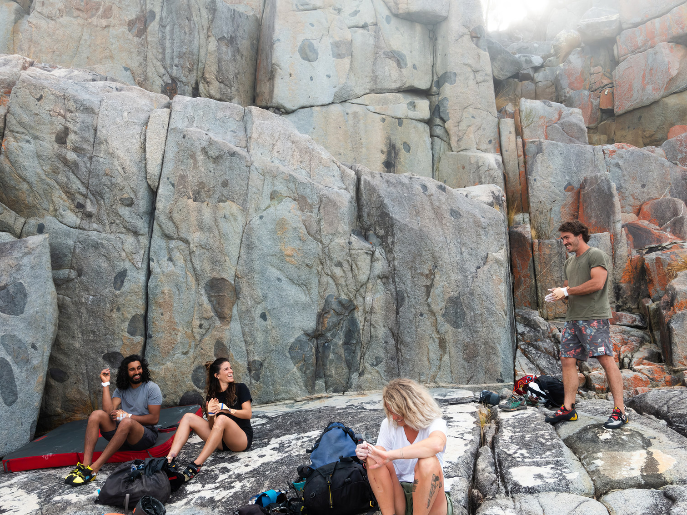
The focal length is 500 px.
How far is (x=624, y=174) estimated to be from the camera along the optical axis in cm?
961

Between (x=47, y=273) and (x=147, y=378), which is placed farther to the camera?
(x=47, y=273)

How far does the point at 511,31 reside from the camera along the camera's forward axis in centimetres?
1903

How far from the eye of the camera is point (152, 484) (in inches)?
135

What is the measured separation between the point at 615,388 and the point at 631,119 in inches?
415

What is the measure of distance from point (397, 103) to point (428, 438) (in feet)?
27.0

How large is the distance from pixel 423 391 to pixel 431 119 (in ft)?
27.1

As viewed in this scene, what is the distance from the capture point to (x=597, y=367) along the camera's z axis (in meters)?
7.10

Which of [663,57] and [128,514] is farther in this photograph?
[663,57]

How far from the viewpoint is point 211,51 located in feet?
31.5

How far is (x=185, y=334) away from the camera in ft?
19.9

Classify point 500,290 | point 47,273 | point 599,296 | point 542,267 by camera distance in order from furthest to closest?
point 542,267, point 500,290, point 47,273, point 599,296

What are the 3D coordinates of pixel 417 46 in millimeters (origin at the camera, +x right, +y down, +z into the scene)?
(1525, -4348, 10260)

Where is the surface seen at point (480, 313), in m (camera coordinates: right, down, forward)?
(1.78, 0.73, 6.49)

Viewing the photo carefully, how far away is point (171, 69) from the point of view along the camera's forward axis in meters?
9.26

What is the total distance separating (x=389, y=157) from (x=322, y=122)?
1.48m

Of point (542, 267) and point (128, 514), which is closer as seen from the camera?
point (128, 514)

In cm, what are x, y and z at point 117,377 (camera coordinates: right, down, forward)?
(-210, 112, 457)

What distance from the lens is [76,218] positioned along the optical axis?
6.08 metres

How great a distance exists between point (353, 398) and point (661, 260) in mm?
5413

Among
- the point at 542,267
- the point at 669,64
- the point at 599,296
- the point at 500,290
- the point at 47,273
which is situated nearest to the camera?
the point at 599,296

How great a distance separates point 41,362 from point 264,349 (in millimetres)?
2427

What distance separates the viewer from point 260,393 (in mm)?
6097
